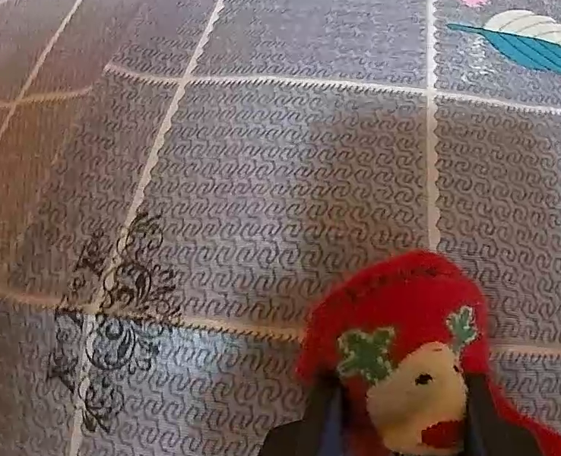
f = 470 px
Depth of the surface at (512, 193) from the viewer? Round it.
Roughly 0.16 metres.
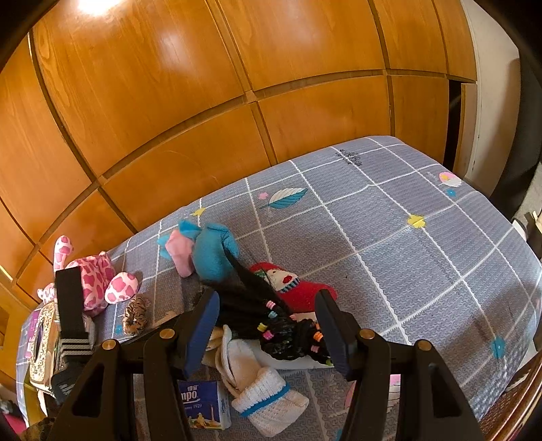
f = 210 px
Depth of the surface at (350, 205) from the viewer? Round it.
Roughly 0.30 metres.
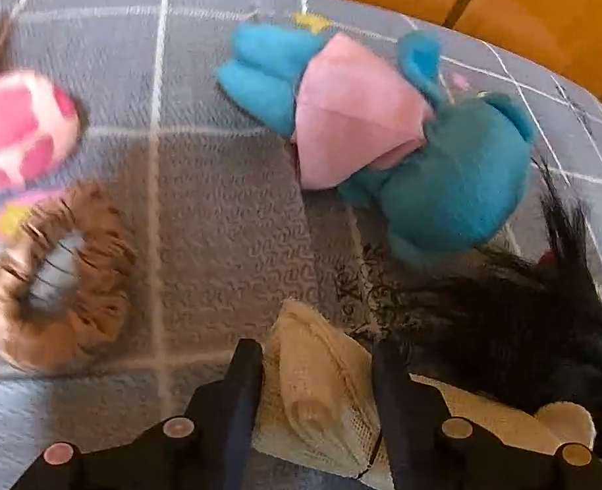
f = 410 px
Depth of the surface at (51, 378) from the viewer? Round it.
Roughly 0.12 metres.
